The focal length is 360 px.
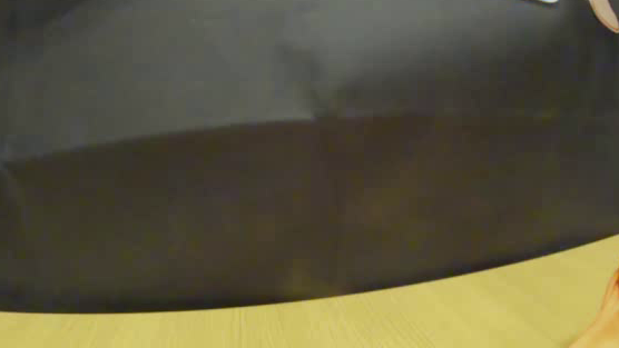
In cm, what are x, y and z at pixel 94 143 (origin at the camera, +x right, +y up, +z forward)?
(-18.3, 3.6, 26.8)

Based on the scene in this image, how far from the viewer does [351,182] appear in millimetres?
317

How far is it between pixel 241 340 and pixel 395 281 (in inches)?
6.89

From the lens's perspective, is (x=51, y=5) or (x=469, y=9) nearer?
(x=51, y=5)

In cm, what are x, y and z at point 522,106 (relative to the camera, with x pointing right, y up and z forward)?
(24.1, 9.3, 34.1)

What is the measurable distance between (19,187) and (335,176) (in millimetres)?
300

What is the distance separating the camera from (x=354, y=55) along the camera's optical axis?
302 mm

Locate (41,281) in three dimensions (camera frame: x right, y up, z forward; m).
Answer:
(-0.273, -0.120, 0.274)

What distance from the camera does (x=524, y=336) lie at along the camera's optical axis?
0.25 meters

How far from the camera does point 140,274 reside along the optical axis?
0.967ft

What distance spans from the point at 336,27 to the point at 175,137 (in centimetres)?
18.1

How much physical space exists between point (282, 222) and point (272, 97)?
4.89 inches

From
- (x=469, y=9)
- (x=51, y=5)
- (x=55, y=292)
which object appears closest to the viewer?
(x=51, y=5)

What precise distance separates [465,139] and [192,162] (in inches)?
10.28

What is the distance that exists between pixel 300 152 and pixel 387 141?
3.20 inches

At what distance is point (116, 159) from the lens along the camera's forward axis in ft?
0.90

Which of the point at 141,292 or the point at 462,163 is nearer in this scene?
the point at 141,292

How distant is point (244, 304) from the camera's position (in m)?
0.32

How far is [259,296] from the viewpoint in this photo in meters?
0.32

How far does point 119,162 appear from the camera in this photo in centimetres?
27.4

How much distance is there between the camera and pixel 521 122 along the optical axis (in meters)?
0.34

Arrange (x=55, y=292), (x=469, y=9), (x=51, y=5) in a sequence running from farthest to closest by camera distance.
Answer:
(x=469, y=9) > (x=55, y=292) > (x=51, y=5)

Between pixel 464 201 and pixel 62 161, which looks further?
pixel 464 201
